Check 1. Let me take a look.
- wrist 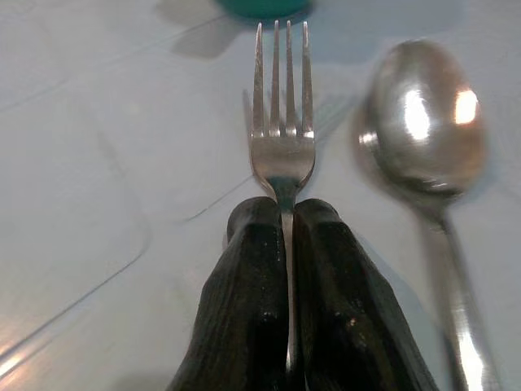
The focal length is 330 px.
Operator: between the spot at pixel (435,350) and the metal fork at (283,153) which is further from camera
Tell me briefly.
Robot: The metal fork at (283,153).
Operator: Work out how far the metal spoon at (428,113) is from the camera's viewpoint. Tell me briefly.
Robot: Somewhere near 10.5 centimetres.
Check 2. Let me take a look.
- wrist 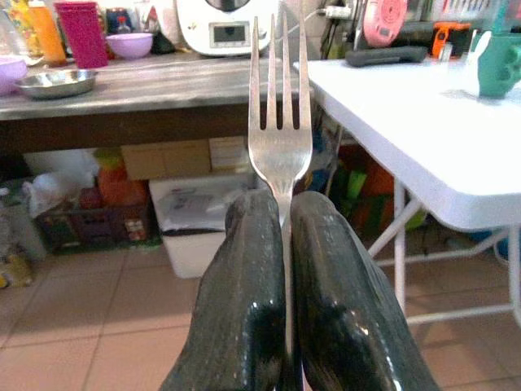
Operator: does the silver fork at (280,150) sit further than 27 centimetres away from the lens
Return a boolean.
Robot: false
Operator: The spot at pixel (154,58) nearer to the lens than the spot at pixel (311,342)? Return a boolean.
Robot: false
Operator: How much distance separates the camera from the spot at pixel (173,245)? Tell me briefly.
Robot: Maybe 108.6 centimetres.
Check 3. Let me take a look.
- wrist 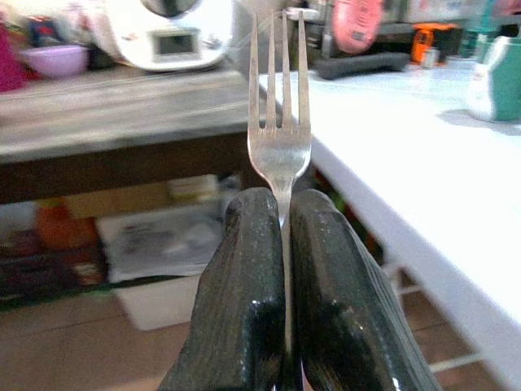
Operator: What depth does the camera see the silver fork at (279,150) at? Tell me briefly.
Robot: Depth: 11.8 centimetres.
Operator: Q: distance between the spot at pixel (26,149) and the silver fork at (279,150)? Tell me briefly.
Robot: Roughly 45.8 centimetres.
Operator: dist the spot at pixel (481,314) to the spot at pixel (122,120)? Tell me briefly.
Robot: Straight line: 51.3 centimetres.
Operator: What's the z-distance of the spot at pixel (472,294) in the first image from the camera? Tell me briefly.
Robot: Looks like 8.9 centimetres.
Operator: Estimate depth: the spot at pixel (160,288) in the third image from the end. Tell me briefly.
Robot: Roughly 9.3 centimetres from the viewpoint.
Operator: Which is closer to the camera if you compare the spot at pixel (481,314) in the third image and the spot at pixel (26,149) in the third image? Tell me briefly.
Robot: The spot at pixel (481,314) in the third image is closer.
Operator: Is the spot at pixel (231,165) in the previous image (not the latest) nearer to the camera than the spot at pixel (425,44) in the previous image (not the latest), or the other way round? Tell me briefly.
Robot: The spot at pixel (425,44) in the previous image (not the latest) is the nearer one.
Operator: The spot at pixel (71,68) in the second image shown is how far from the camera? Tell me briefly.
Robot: 93.3 centimetres, roughly.
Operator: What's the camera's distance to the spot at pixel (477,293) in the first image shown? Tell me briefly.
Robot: Depth: 8.9 centimetres.
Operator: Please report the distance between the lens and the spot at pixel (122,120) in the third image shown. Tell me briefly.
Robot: Around 52.1 centimetres.
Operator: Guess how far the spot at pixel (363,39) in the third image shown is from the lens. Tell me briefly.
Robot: I'd say 75.6 centimetres.
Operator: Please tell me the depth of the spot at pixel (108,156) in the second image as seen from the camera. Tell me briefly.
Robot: Close to 120.0 centimetres.
